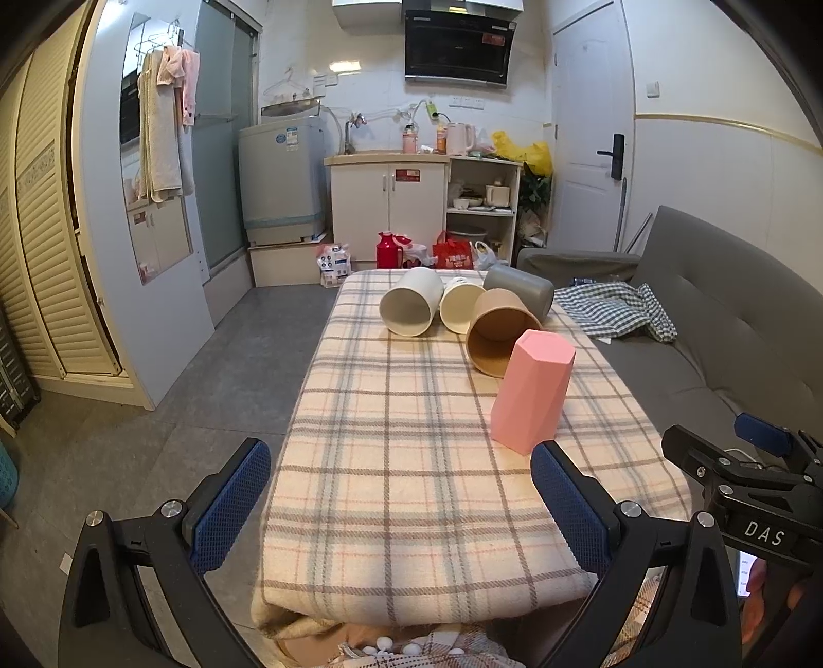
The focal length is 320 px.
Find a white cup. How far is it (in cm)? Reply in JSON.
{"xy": [410, 304], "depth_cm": 42.3}
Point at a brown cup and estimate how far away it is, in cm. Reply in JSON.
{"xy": [501, 318], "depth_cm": 39.5}
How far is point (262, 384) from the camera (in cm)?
111.7
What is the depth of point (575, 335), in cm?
43.0
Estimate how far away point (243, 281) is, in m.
1.813
